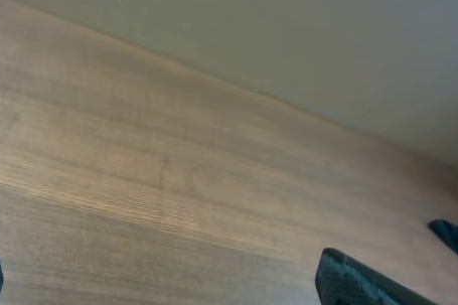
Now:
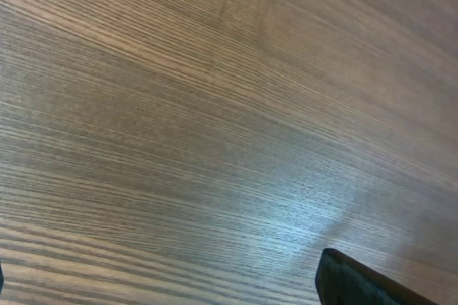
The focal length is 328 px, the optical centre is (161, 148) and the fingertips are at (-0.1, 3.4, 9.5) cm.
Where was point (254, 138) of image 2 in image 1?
[210, 262]
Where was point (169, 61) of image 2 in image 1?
[129, 212]
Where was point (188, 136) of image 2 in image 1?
[155, 266]
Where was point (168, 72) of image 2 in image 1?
[129, 220]
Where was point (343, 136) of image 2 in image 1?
[283, 252]
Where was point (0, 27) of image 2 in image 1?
out of view
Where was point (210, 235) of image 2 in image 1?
out of view
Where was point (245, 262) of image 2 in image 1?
out of view
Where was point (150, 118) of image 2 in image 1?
[120, 254]
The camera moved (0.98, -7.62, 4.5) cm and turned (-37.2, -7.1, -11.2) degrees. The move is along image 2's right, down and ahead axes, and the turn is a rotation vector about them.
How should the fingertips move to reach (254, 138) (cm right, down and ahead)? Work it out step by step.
Same point in image 1: (210, 262)
Lens distortion: small
Corrected for the turn = (210, 262) rotated by (37.2, 7.1, 11.2) degrees = (251, 54)
Shift in y = 54 - 138 = -84 px
Pixels from centre = 54 - 148 = -94 px
Depth = (focal length * move down - pixels from centre * move ahead) / shift = (328 * (-7.62) - (-94) * 4.5) / (-84) = (-2499.36 - (-423)) / (-84) = -2076.36 / (-84) = 24.7 cm
Right of the camera = (x - centre x) * depth / focal length = (254 - 161) * 24.7 / 328 = 7.0 cm
Down from the camera = (y - centre y) * depth / focal length = (138 - 148) * 24.7 / 328 = -0.8 cm
From the fingertips = (right, down, depth) - fingertips = (7.0, -0.8, 24.7) - (-0.1, 3.4, 9.5) = (7.1, -4.2, 15.2) cm
Between the fingers? no
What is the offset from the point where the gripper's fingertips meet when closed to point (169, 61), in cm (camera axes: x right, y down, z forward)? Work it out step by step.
Same point in image 1: (129, 212)
Lens distortion: small
Corrected for the turn = (129, 212) rotated by (37.2, 7.1, 11.2) degrees = (180, -16)
Shift in y = -16 - 61 = -77 px
Pixels from centre = -16 - 148 = -164 px
Depth = (focal length * move down - pixels from centre * move ahead) / shift = (328 * (-7.62) - (-164) * 4.5) / (-77) = (-2499.36 - (-738)) / (-77) = -1761.36 / (-77) = 22.9 cm
Right of the camera = (x - centre x) * depth / focal length = (169 - 161) * 22.9 / 328 = 0.6 cm
Down from the camera = (y - centre y) * depth / focal length = (61 - 148) * 22.9 / 328 = -6.1 cm
From the fingertips = (right, down, depth) - fingertips = (0.6, -6.1, 22.9) - (-0.1, 3.4, 9.5) = (0.7, -9.5, 13.4) cm
Between the fingers? no
